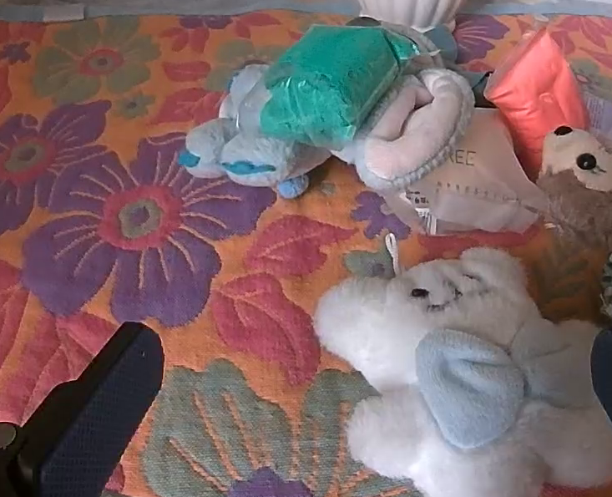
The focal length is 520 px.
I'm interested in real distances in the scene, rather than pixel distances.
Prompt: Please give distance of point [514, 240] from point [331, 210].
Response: 3 in

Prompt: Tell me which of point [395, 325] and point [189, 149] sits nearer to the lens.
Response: point [395, 325]

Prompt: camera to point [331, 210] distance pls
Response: 9 in

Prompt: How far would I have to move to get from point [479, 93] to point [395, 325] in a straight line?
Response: 4 in

